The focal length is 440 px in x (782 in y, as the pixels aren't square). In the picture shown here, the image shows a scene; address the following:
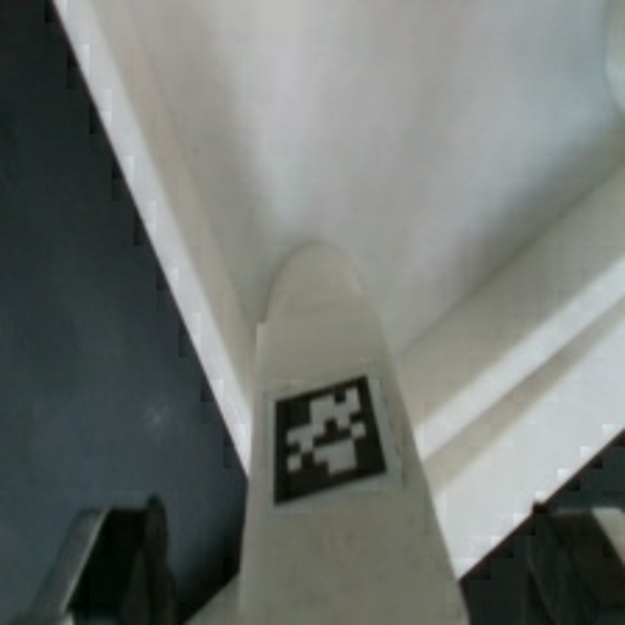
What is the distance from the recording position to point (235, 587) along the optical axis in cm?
16.5

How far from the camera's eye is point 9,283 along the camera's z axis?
136 mm

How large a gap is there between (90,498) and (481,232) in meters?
0.142

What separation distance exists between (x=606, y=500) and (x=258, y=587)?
0.527 feet

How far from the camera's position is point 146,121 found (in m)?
0.108

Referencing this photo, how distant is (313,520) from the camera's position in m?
0.077

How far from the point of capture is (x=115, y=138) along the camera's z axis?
10.0 centimetres

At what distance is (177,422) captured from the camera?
151mm

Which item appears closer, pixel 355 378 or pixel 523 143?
pixel 355 378

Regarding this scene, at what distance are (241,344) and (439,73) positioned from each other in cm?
7.3

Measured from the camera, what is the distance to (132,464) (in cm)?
15.3

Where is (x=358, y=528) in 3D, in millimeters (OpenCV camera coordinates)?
(7, 21, 75)

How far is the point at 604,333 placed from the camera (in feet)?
0.416

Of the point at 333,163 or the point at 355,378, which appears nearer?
the point at 355,378

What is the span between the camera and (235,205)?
0.133 m

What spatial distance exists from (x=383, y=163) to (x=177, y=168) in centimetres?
6.0

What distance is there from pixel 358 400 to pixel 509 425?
6.2 centimetres

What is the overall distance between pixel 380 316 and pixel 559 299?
0.052 m

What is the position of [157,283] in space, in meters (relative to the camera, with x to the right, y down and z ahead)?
(-0.050, -0.004, 0.139)

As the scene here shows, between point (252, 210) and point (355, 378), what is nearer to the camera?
point (355, 378)

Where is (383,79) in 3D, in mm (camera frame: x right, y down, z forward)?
(20, -38, 129)
